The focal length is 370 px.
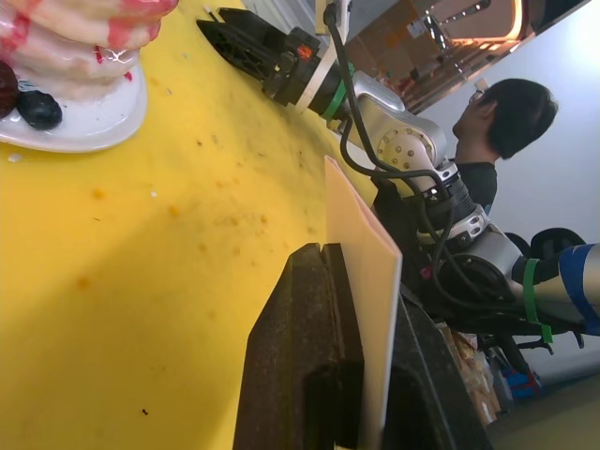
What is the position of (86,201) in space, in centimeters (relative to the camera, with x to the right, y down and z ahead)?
(-8.4, -1.0, 14.3)

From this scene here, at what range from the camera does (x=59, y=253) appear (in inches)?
4.90

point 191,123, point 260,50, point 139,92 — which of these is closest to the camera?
point 139,92

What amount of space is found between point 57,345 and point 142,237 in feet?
0.180

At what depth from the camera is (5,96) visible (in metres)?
0.117

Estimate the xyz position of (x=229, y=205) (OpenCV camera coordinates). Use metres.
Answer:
(-0.042, -0.011, 0.216)

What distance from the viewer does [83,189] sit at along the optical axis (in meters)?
0.145

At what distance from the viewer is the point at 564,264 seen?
31.2 centimetres

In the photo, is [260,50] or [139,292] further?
[260,50]

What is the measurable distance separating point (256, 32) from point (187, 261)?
24.2 cm

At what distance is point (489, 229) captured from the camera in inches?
14.69

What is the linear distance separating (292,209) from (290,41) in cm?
15.0

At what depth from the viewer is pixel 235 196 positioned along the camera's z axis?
0.742ft

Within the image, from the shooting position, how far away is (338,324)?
6.2 centimetres

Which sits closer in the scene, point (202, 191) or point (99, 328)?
point (99, 328)

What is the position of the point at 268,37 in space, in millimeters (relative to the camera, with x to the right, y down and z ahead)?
(-29, -168, 327)

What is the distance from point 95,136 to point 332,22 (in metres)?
0.218

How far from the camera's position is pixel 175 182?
0.621 ft

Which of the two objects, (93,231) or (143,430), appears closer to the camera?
(143,430)

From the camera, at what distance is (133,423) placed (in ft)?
0.385

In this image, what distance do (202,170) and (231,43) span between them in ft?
0.494

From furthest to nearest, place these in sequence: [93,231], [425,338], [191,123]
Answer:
[191,123]
[93,231]
[425,338]

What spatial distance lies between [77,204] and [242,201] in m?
0.103
